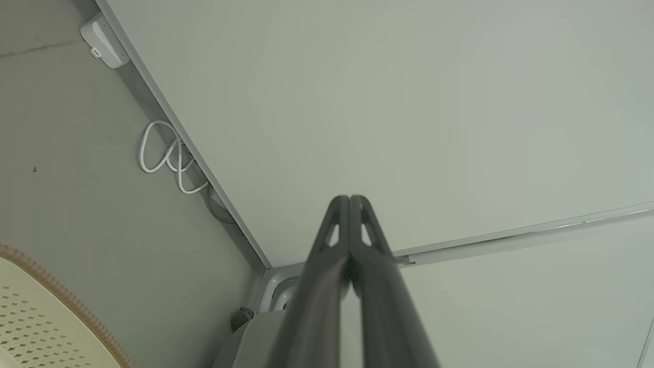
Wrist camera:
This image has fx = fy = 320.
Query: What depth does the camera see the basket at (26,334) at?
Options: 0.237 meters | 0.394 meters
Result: 0.394 meters
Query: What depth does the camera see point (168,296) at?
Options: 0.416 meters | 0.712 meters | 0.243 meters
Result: 0.712 meters
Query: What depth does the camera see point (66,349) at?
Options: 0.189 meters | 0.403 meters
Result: 0.403 meters
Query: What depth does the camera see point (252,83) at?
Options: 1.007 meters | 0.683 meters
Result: 0.683 meters
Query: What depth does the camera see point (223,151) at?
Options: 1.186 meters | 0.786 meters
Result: 0.786 meters
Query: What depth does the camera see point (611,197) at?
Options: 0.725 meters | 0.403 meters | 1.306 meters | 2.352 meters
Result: 0.725 meters
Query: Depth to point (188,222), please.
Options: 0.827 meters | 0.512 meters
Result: 0.827 meters
